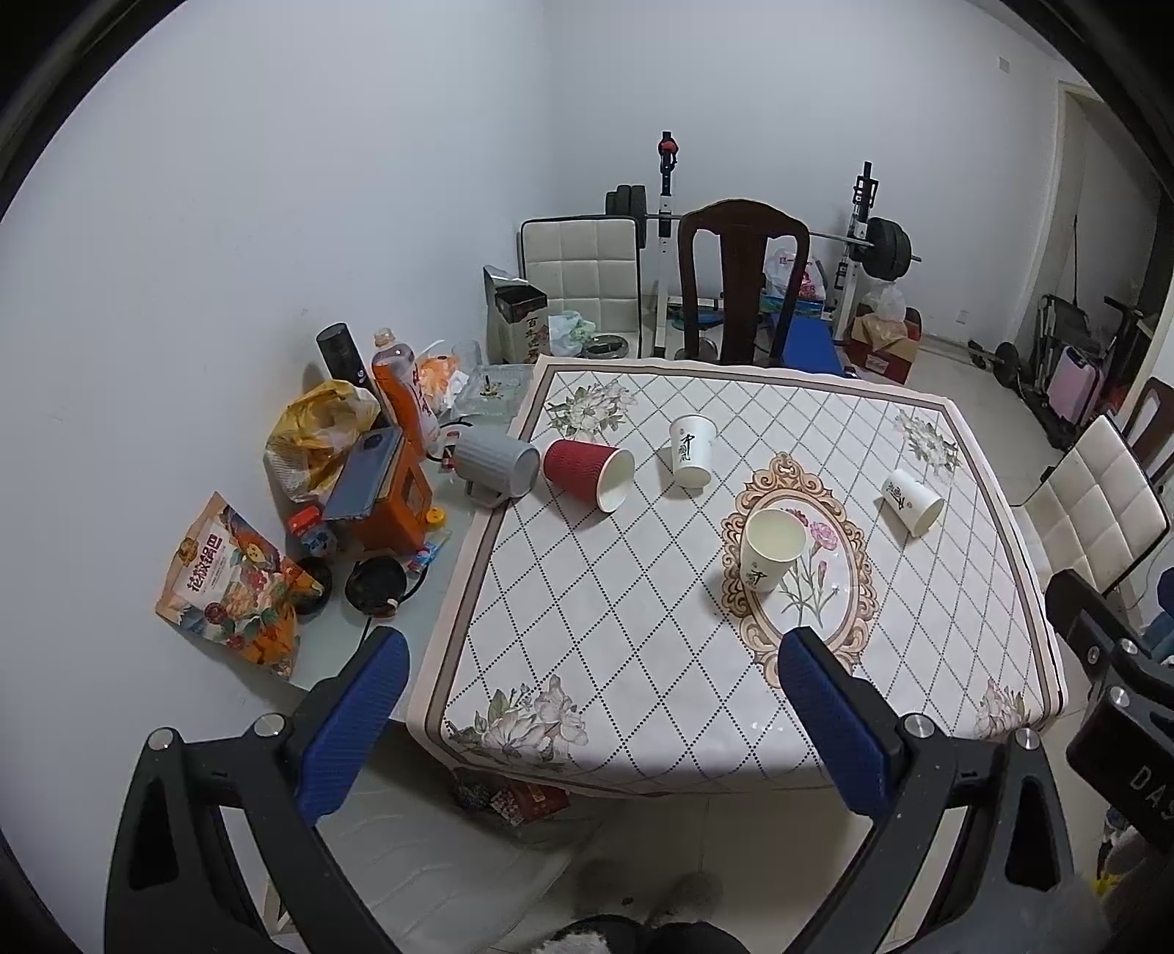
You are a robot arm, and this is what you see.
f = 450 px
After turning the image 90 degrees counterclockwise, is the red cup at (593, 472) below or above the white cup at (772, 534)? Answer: below
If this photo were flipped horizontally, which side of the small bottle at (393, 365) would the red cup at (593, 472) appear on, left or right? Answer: left
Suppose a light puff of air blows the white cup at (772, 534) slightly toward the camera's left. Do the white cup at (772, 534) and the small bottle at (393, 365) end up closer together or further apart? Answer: closer together
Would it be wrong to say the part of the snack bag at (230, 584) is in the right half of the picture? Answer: yes
